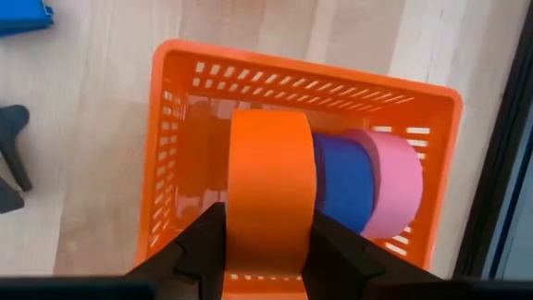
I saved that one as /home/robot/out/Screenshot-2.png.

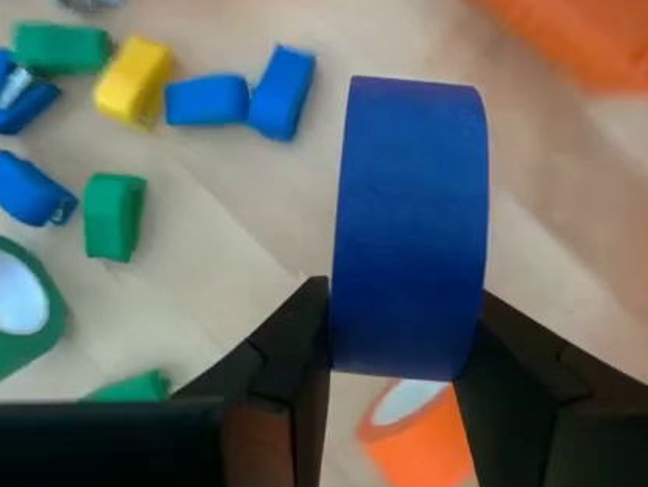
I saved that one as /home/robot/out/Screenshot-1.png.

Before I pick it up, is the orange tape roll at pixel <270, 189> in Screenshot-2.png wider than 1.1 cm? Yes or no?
yes
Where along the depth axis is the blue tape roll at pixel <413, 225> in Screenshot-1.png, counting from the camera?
8.0 cm
